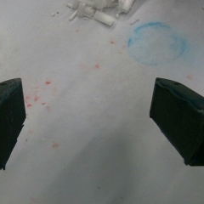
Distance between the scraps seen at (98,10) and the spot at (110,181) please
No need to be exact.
Approximately 17 centimeters.

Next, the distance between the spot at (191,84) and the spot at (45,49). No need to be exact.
Approximately 13 centimeters.

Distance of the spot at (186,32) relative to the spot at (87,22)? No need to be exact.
Approximately 9 centimeters.

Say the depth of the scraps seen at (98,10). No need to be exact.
Approximately 19 centimeters.

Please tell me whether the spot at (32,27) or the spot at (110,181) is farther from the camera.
The spot at (32,27).

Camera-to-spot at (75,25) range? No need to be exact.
Approximately 19 centimeters.

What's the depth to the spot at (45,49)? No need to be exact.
Approximately 18 centimeters.

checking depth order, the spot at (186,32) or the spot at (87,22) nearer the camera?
The spot at (186,32).

